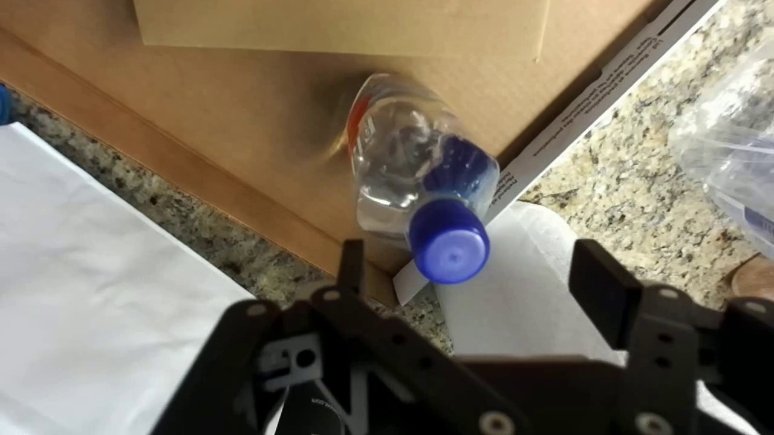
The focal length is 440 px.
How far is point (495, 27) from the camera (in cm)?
24.4
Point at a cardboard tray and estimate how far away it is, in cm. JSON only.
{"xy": [213, 113], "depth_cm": 30.6}
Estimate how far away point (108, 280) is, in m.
0.240
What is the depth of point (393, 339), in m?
0.094
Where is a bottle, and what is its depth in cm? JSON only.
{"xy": [426, 174], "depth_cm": 19.3}
